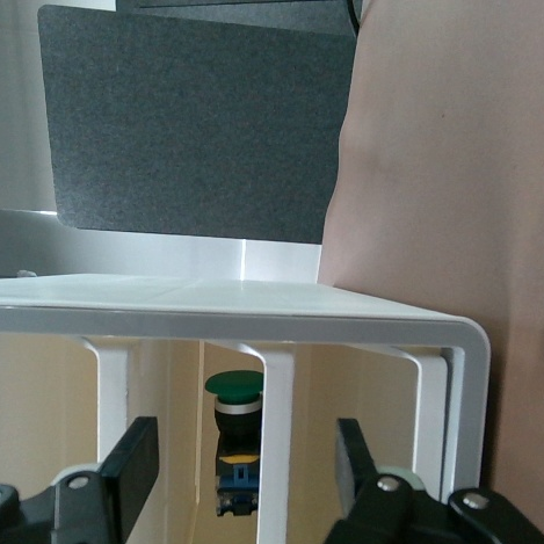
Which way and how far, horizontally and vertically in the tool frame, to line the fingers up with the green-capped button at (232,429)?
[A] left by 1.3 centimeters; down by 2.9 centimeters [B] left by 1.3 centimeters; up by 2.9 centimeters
A
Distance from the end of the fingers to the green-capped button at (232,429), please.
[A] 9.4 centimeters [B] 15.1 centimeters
A
